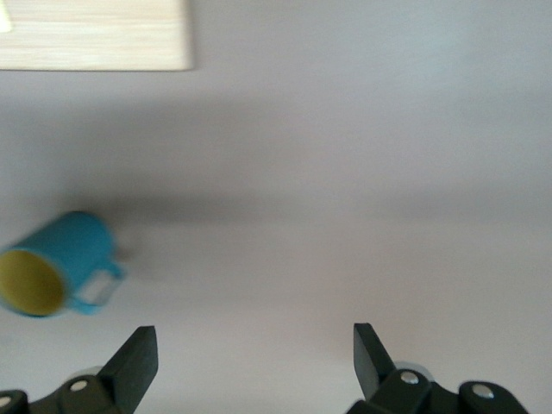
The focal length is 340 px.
the cup seen at (29, 262) left/right from fingers	240 mm to the left
the cup seen at (29, 262) depth value	336 mm
